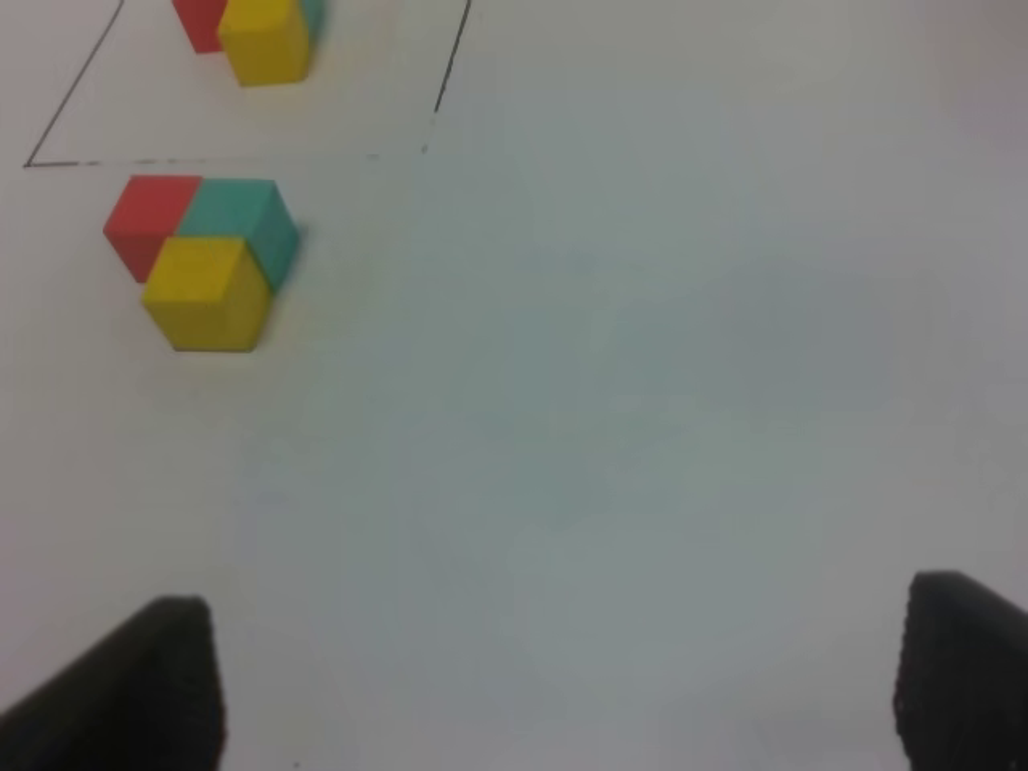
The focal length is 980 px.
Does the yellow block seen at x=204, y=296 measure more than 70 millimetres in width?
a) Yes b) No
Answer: b) No
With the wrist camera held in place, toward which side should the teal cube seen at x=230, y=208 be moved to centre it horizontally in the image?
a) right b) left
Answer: a) right
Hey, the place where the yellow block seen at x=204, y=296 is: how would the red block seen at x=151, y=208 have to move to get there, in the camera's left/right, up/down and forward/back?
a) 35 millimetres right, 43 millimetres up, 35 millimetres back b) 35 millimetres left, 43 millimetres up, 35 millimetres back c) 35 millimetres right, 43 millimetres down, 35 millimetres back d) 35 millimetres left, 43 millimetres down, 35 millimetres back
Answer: c) 35 millimetres right, 43 millimetres down, 35 millimetres back
